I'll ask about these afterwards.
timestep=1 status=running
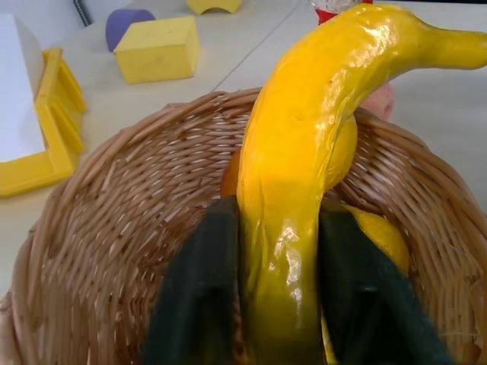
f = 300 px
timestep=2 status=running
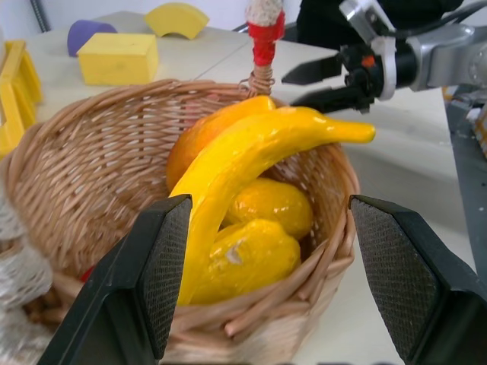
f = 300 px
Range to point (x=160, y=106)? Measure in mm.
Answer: 241
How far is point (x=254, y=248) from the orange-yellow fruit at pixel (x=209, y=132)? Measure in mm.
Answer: 97
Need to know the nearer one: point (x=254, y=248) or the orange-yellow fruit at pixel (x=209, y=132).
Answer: point (x=254, y=248)
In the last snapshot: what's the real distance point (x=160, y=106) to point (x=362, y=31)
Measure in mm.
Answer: 209
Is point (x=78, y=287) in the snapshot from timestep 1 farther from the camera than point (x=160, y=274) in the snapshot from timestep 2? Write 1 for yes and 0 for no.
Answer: 1
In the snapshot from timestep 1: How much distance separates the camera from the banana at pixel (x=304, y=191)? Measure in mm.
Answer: 77
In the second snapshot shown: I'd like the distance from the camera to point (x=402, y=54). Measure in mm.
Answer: 280
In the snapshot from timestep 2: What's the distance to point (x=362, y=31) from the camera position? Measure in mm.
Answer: 294
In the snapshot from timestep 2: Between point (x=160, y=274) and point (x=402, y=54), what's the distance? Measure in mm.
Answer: 303
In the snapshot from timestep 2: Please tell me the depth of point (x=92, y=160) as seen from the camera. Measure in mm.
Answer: 228
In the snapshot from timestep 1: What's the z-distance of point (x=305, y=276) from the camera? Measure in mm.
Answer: 73
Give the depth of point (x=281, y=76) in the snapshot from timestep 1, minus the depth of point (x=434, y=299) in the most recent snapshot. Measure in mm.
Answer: 28
